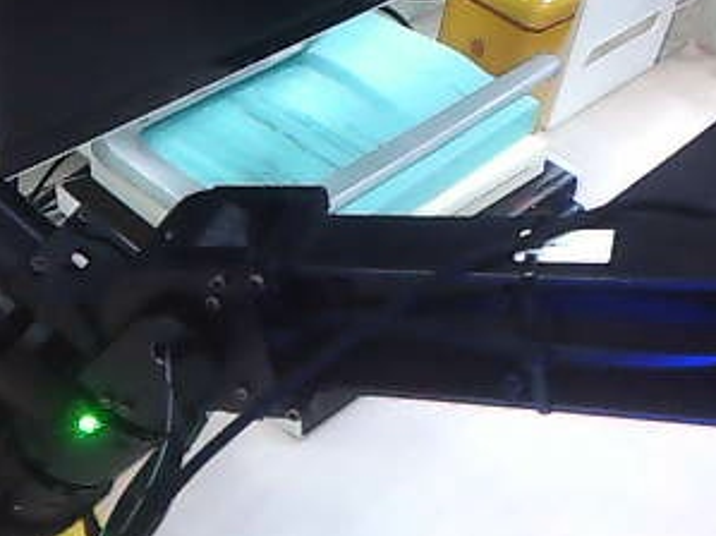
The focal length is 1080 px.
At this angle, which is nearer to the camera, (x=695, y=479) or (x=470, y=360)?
(x=470, y=360)

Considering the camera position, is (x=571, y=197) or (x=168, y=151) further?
(x=571, y=197)

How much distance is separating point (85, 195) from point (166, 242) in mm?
333

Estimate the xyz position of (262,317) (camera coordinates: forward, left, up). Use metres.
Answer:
(0.321, 0.028, -0.015)

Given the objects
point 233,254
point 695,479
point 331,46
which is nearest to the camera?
point 233,254

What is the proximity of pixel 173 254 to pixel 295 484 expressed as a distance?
272 millimetres

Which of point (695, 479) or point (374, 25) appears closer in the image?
point (695, 479)

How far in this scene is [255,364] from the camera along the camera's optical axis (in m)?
0.325

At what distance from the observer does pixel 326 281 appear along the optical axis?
320 mm

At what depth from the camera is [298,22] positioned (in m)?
0.573

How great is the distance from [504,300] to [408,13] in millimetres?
630

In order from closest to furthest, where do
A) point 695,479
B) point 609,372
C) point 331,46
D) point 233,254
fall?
1. point 609,372
2. point 233,254
3. point 695,479
4. point 331,46

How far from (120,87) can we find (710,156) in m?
0.564

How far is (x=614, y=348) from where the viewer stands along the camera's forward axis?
293 millimetres

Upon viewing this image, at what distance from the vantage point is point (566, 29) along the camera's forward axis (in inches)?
32.06

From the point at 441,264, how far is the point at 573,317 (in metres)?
0.039

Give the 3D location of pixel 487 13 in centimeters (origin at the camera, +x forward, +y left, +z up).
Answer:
(79.7, -9.4, 18.6)

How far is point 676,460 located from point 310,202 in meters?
0.371

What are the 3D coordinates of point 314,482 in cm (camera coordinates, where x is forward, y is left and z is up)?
(58.8, 2.3, -11.6)

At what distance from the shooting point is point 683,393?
0.940 feet

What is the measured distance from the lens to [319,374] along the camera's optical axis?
1.036 feet

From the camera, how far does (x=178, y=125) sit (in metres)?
0.654

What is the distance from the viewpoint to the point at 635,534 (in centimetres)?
59.4
